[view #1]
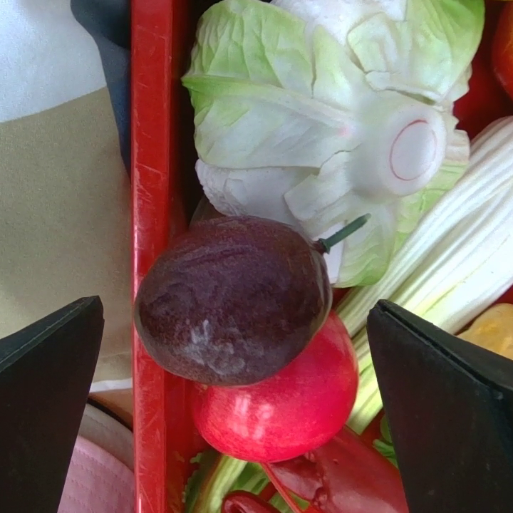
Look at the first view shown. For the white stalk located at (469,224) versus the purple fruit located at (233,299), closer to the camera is the purple fruit.
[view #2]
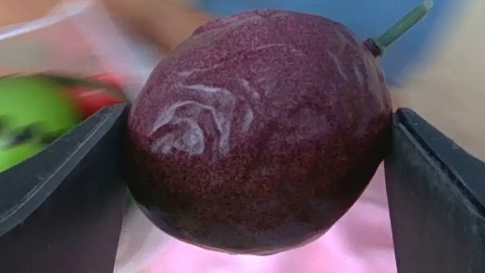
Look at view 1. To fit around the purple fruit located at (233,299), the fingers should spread 63 millimeters.
